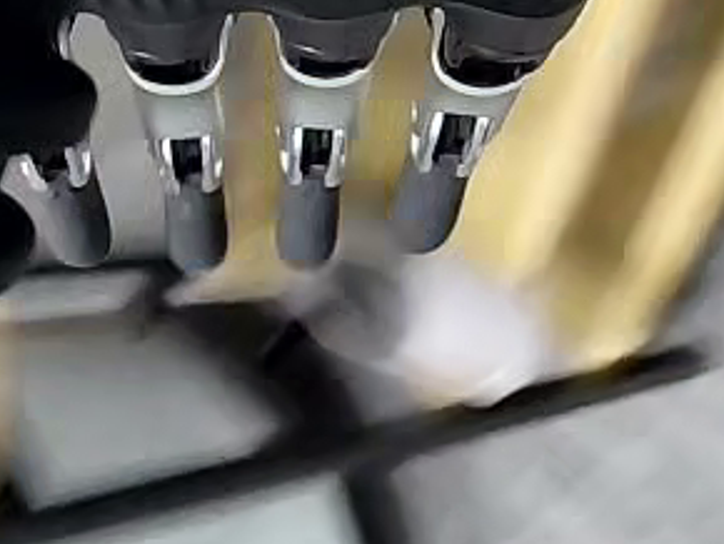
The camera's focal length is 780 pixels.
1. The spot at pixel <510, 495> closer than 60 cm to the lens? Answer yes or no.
no
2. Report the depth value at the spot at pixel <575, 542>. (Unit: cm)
90.1
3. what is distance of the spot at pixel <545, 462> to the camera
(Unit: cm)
92.0
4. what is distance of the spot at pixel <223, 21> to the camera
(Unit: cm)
13.6
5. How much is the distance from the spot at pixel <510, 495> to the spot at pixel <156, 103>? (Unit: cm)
90.1
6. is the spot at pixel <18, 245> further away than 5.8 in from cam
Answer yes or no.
no
